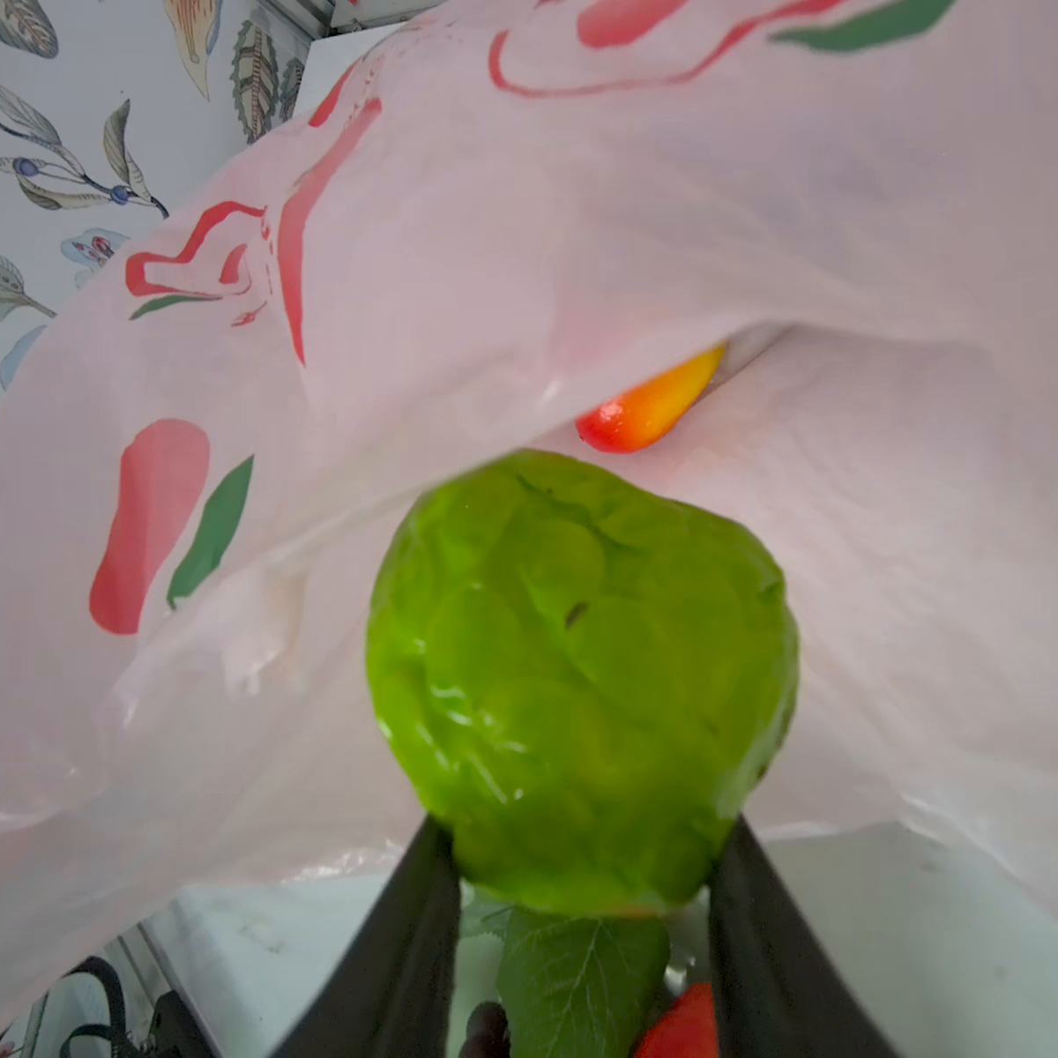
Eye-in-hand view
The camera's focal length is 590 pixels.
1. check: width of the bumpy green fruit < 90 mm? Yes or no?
yes
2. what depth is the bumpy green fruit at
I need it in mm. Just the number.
72
